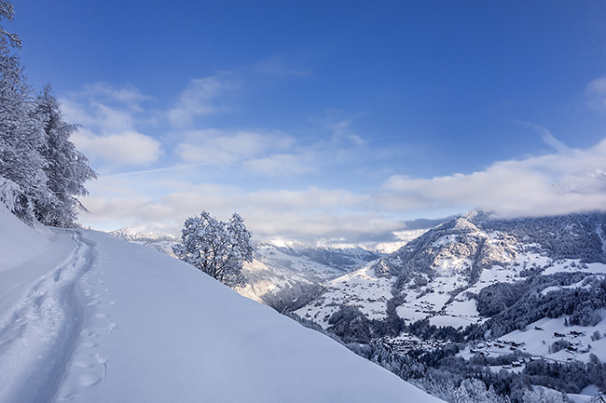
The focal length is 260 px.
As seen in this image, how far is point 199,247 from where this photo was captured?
2458cm

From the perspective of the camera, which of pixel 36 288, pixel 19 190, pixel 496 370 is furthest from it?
pixel 496 370

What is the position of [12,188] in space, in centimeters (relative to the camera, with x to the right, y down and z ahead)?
(-1417, -64, 1266)

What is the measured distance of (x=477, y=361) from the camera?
251ft

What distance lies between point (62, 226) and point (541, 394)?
5001 centimetres

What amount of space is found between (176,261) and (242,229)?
36.6 ft

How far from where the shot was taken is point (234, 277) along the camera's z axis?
84.4 ft

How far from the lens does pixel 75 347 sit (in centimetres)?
405

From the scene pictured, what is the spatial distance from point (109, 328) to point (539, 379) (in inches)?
2984

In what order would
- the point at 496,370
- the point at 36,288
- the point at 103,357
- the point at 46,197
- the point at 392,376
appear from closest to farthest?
the point at 103,357, the point at 392,376, the point at 36,288, the point at 46,197, the point at 496,370

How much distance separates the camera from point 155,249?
1827 cm

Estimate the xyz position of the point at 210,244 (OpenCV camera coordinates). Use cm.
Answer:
(-877, 406, 2453)

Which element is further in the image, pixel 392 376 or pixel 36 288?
pixel 36 288

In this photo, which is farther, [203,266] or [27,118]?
[203,266]

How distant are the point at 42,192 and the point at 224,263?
45.1ft

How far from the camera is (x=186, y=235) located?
2489 centimetres

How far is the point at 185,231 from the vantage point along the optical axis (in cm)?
2512

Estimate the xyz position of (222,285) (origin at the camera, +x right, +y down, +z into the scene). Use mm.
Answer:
(-3456, 3596, 11117)

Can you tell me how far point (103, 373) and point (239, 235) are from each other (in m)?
22.2

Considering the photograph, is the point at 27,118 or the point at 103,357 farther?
the point at 27,118

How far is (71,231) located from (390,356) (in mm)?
30018

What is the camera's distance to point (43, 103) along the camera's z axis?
2125cm

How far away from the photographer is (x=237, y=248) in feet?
80.0
